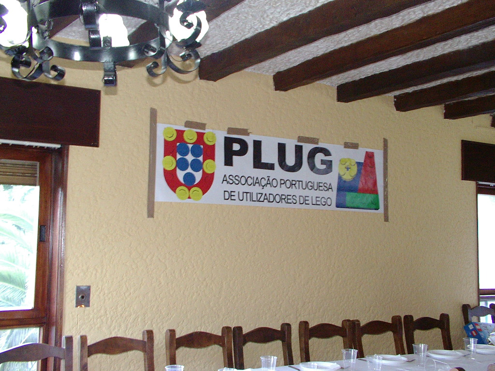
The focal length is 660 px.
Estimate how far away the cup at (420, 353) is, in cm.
363.0
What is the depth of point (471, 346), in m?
3.863
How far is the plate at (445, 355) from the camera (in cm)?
393.6
